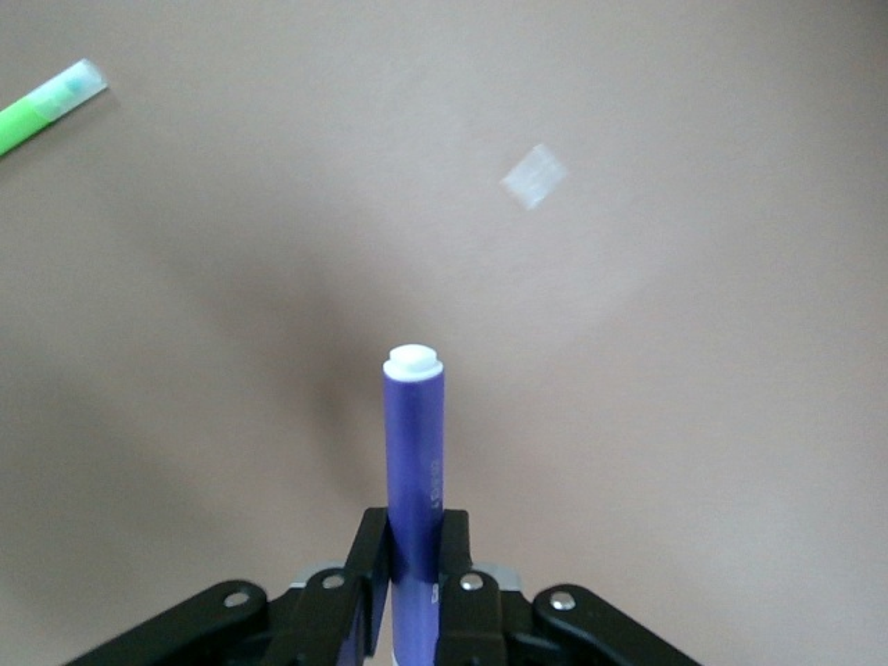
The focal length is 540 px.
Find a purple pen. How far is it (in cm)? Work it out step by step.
Pixel: (414, 444)
Endpoints: (387, 505), (443, 505)
Size in the image = 443 − 387 = 56 px
Actual size ≈ 1.5 cm
Distance = focal length × actual size ÷ size in the image = 540 × 1.5 ÷ 56 = 14.5 cm
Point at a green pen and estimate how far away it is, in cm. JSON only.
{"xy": [49, 111], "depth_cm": 28.3}
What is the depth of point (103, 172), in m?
0.293
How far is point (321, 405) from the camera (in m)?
0.327
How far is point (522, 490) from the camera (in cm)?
34.5
